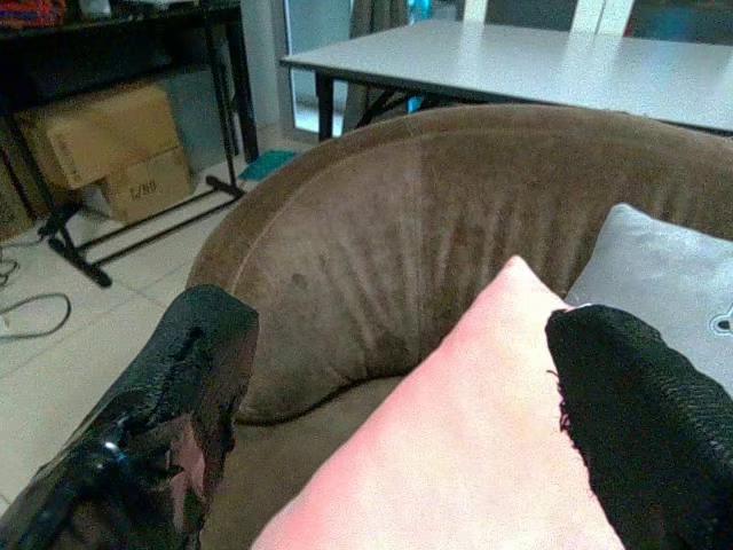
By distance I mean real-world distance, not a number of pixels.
The distance separating pixel (577, 377) and pixel (631, 33) is roughly 137 cm.
Looking through the camera, pixel (577, 377) is about 9 cm away.
From the lens, pixel (514, 340) is about 36 cm away.
Comparing pixel (552, 229) with pixel (407, 393), the nearer to the camera is pixel (407, 393).
The distance between the lens and pixel (249, 268) is 55 cm.
Pixel (631, 33) has a depth from the camera of 115 cm.
Seen from the camera, pixel (237, 274) lies at a depth of 55 cm.
